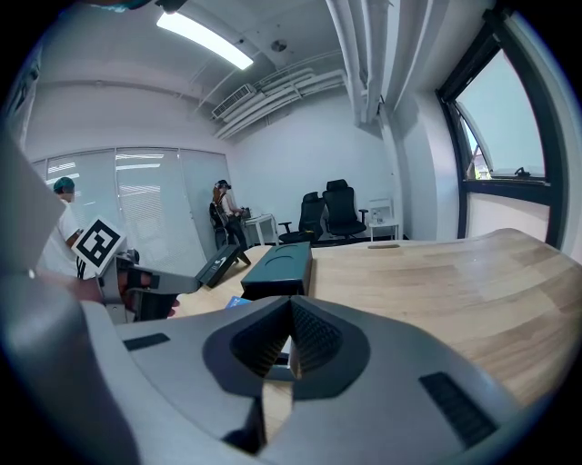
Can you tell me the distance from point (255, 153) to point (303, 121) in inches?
46.67

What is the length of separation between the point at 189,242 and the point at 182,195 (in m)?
0.842

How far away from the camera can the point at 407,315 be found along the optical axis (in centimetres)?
18.0

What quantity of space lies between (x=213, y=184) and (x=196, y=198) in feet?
1.626

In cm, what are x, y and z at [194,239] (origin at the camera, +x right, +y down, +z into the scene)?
(-177.5, 17.0, 221.5)

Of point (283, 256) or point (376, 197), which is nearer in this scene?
point (283, 256)

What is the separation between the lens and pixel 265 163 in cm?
268.1

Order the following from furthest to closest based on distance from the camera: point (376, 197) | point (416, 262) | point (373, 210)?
point (376, 197) → point (373, 210) → point (416, 262)

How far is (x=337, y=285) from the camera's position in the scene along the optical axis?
328 mm

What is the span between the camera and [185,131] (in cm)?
196.7

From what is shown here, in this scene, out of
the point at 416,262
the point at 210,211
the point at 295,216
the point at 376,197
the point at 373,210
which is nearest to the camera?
the point at 416,262

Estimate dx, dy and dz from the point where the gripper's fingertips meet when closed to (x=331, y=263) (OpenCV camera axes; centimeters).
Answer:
(14.1, 6.0, 33.6)

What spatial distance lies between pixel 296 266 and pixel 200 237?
2630 millimetres

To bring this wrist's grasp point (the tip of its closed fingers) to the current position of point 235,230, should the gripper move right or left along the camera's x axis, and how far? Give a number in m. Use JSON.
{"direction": "left", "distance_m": 0.950}

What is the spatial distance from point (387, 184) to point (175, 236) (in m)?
3.581

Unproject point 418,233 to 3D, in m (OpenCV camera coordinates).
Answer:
(1.628, 0.049, 1.391)

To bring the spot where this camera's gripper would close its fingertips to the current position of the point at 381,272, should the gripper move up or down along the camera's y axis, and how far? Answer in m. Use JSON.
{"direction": "down", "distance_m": 0.063}

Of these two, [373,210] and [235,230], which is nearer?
[373,210]

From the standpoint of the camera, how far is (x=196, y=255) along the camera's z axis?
7.329 ft

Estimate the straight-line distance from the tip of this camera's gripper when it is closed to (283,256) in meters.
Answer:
0.309

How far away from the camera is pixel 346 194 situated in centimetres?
213.3

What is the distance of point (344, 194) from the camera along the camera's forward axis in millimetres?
2139

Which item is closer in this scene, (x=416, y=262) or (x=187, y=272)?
(x=416, y=262)

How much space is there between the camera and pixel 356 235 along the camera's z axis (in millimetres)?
2341

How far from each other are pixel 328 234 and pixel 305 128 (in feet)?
6.531

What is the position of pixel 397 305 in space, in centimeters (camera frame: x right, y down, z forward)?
(20.8, 14.8, 21.0)

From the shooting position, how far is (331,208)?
7.166 feet
